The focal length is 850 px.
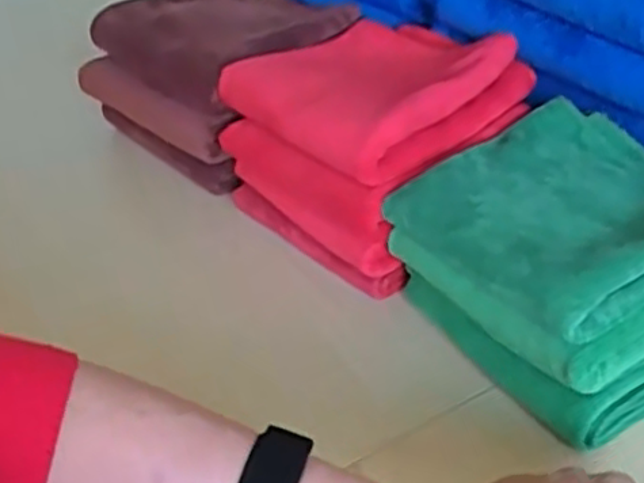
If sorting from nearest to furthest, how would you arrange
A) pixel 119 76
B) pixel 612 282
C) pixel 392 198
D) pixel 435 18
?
pixel 612 282 → pixel 392 198 → pixel 435 18 → pixel 119 76

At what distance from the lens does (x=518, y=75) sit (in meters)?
0.589

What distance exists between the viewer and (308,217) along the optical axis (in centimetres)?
58.4

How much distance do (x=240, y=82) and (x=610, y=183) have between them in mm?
274

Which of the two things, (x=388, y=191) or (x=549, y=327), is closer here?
(x=549, y=327)

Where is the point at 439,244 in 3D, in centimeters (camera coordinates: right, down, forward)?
(6.7, 0.2, 47.9)

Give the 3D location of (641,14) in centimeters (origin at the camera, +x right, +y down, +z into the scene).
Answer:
(19.7, -14.0, 51.6)

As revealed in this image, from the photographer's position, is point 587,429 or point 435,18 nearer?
point 587,429

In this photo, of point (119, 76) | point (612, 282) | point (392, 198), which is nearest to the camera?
point (612, 282)

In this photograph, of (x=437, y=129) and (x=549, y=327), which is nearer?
(x=549, y=327)

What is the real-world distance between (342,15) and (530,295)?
382 mm

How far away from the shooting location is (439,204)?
49.1 cm

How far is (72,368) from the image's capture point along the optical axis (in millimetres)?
336

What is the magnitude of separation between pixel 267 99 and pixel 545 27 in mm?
197

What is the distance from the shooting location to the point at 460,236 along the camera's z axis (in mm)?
465

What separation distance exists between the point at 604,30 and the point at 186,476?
0.394 meters

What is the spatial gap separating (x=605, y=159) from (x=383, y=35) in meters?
0.237

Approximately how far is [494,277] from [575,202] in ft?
0.265

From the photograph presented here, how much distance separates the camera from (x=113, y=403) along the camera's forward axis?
1.044 feet

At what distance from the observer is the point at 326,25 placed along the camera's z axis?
0.711 metres

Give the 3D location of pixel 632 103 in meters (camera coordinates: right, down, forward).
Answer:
(0.200, -0.089, 0.539)

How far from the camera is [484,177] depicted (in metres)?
0.504

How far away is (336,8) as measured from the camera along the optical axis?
0.731 metres
